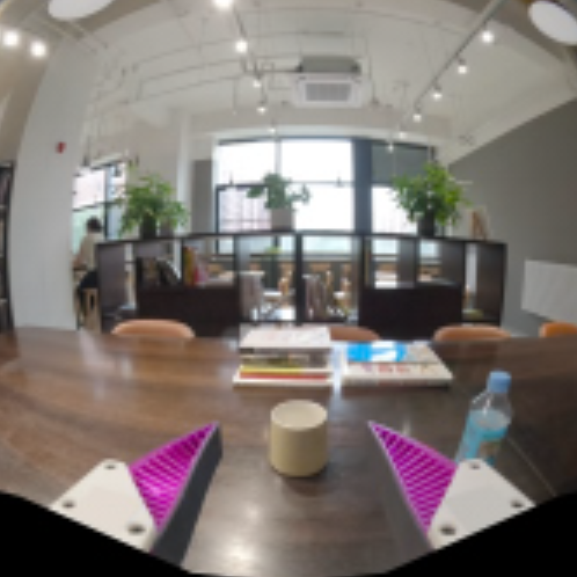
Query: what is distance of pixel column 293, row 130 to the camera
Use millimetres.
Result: Around 6197 millimetres.
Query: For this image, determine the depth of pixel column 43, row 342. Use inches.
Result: Around 37.9 inches.
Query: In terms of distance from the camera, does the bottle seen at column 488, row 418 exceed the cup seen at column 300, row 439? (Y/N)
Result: N.
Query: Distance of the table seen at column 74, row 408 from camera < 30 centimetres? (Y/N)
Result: N.
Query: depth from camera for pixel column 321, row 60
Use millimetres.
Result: Around 2989 millimetres.
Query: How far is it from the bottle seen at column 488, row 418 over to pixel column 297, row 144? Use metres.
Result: Around 7.140 metres.
